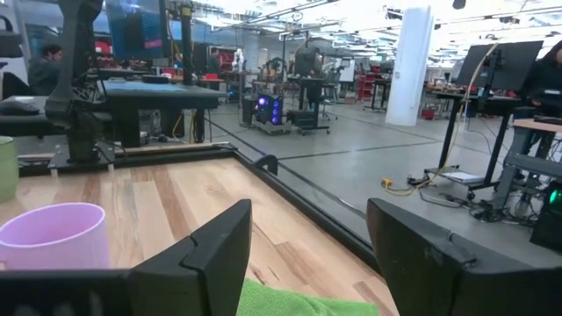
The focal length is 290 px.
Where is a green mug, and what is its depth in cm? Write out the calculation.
Location: (9, 156)
Endpoints: (9, 137), (9, 199)
Size in pixels = 199 − 137 = 62 px
Physical size ≈ 11.1 cm
Depth = focal length × physical size / size in pixels = 290 × 11.1 / 62 = 51.9 cm
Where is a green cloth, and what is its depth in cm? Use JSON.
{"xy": [264, 301], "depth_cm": 25.4}
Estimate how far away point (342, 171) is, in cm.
337.5
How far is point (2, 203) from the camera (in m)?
0.493
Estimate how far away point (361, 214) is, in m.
2.349
